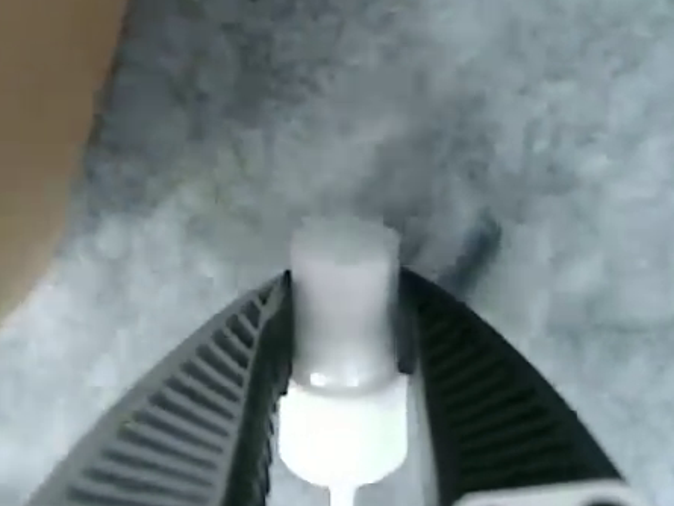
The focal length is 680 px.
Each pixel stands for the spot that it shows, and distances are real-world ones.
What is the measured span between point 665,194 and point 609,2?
0.036m

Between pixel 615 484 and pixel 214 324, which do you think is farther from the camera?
pixel 214 324

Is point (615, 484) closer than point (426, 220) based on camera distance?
Yes

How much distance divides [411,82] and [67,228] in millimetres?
70

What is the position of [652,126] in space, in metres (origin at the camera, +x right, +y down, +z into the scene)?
(0.054, -0.022, 0.114)

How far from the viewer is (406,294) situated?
0.123 metres

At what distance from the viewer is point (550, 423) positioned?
91 mm

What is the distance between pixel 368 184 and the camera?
124 mm

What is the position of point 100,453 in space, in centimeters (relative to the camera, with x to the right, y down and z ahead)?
(-3.0, 2.5, 9.0)

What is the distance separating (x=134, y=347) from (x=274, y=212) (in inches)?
1.67

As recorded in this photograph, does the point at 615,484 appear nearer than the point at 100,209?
Yes

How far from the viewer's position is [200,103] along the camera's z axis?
120 mm

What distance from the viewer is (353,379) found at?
0.125 meters

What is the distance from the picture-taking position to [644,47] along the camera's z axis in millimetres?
109

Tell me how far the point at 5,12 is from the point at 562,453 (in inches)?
3.21

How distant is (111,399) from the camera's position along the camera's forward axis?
0.488ft

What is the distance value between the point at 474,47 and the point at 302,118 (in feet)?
0.105

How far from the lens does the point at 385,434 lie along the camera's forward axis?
0.130 metres

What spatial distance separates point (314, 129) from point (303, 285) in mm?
28

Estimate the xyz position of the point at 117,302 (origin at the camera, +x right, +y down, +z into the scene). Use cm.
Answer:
(-4.3, 1.0, 13.9)

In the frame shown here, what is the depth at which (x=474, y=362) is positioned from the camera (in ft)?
0.343
